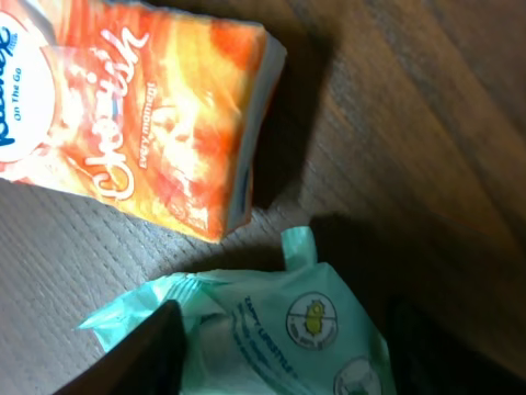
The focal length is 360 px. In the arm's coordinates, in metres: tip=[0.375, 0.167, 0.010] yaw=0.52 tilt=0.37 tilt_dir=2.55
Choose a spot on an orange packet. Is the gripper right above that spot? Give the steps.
Orange packet: at (133, 83)
Going straight down, the gripper lands at: (276, 326)
Offset right in the image ≈ -0.031 m
Offset up in the image ≈ 0.061 m
Image right, in the arm's axes = (cos(yaw), sin(yaw)) = (cos(0.52), sin(0.52)) = (0.868, 0.497)
Image up, in the arm's axes = (-sin(yaw), cos(yaw)) = (-0.497, 0.868)
Move = offset right · image right + offset up · image up = -0.031 · (0.868, 0.497) + 0.061 · (-0.497, 0.868) = (-0.057, 0.038) m
New position = tip + move = (0.375, 0.167) + (-0.057, 0.038) = (0.318, 0.205) m
Length of the move = √((-0.057)² + 0.038²) = 0.069 m
Lined up (within 0.02 m)? 0.069 ≥ 0.02, so no
